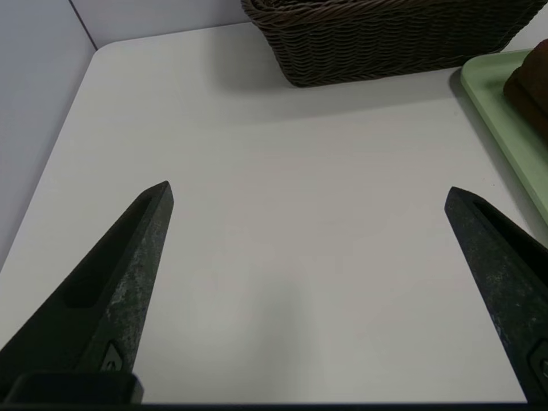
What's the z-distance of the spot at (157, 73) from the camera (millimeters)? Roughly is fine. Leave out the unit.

446

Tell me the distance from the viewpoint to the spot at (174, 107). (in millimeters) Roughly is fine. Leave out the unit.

402

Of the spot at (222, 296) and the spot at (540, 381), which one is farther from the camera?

spot at (222, 296)

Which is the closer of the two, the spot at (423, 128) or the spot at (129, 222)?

spot at (129, 222)

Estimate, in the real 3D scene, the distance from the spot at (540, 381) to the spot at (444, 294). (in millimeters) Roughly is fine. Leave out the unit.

183

